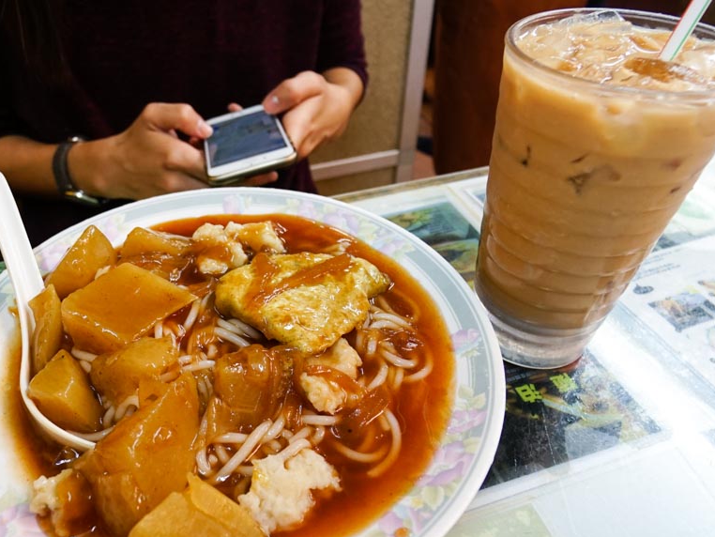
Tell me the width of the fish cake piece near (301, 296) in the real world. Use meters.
0.046 m
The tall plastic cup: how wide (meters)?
0.080 m
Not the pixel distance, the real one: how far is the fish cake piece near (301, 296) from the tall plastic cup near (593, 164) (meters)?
0.128 m
